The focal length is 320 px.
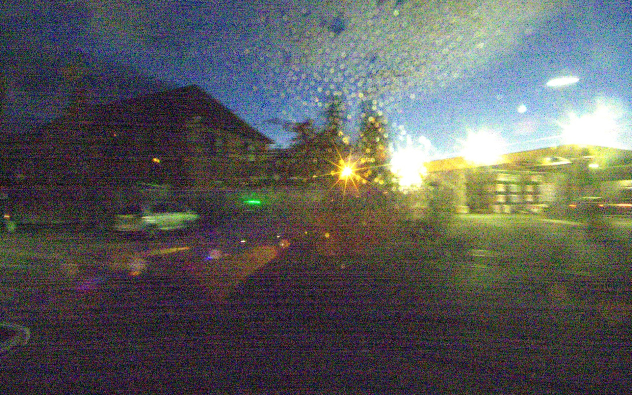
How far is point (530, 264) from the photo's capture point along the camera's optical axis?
7.77 metres

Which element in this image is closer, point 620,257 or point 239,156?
point 620,257

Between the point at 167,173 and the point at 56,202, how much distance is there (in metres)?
12.9

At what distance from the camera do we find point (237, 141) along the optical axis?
2537cm

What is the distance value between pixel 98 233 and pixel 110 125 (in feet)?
32.0

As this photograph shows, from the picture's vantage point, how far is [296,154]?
81.8ft

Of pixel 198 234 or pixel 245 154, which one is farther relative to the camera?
pixel 245 154

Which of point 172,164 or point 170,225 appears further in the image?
point 172,164

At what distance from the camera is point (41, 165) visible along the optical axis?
27000 millimetres

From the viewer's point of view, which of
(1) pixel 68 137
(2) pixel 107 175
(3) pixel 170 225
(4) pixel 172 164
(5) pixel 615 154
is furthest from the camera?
(5) pixel 615 154

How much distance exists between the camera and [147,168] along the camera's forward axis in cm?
2196

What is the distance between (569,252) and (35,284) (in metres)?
13.0

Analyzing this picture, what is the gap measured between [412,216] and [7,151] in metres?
35.9

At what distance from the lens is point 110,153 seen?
23485 mm

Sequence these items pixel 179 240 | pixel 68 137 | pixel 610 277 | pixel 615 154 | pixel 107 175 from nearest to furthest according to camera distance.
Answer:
1. pixel 610 277
2. pixel 179 240
3. pixel 107 175
4. pixel 68 137
5. pixel 615 154

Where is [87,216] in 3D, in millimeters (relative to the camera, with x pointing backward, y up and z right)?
(-21332, -831, -15105)

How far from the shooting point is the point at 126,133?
22.8 meters

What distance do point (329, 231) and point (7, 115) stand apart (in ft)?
124

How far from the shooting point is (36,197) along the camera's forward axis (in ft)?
90.2

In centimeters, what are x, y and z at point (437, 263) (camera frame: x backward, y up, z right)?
(-821, -145, 307)

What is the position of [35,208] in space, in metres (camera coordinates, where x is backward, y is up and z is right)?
(-27.58, -0.37, -24.00)

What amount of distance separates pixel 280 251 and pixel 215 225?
10.4 meters

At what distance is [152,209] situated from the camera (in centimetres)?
1429
